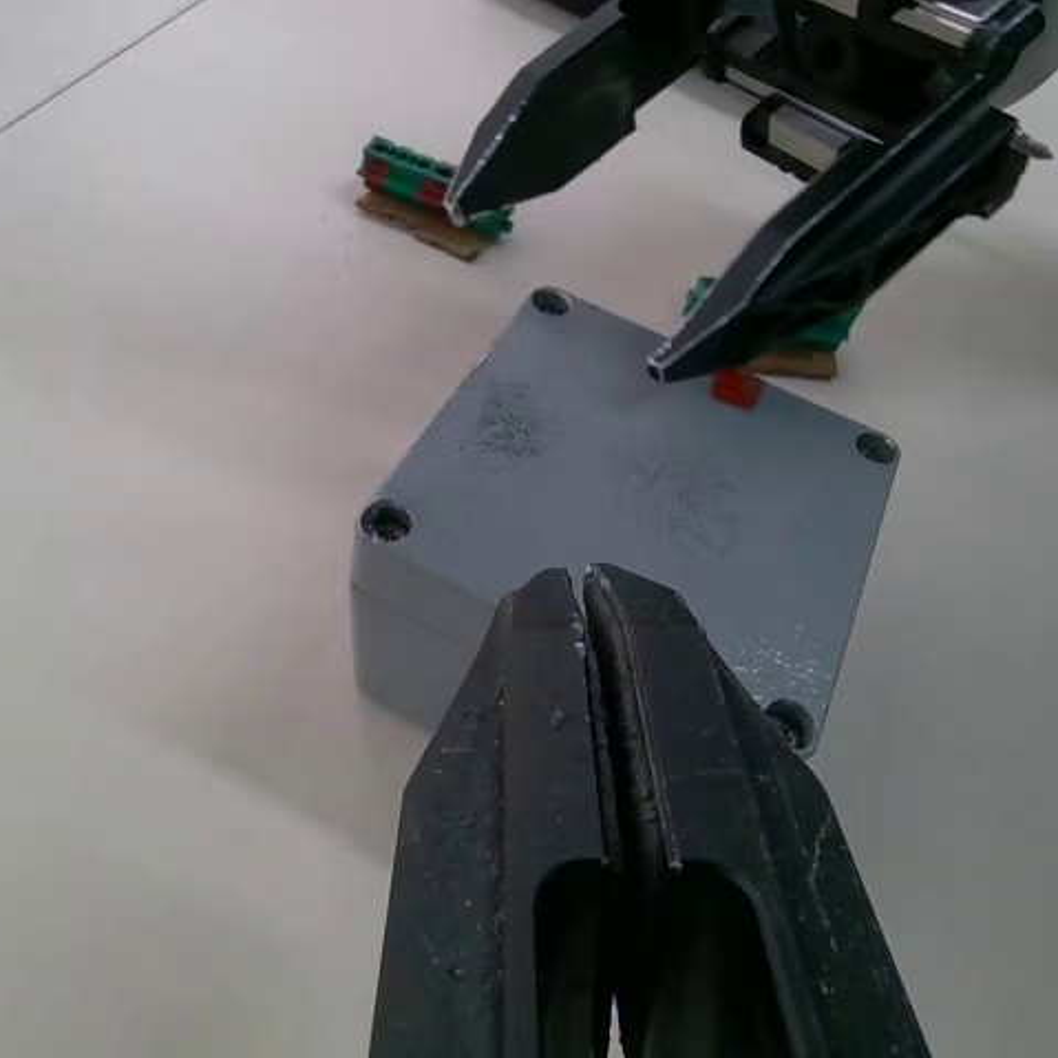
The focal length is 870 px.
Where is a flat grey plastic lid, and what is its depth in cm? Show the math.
Position in the image: (639, 473)
Edge pixels: (440, 412), (860, 592)
Span in the image = √((860 − 440)² + (592 − 412)²) = 457 px
Real span ≈ 6.8 cm
Distance from the camera = focal length × real span / span in the image = 870 × 6.8 / 457 = 12.9 cm
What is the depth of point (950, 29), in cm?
13.7
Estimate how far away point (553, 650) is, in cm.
7.3
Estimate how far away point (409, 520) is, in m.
0.123
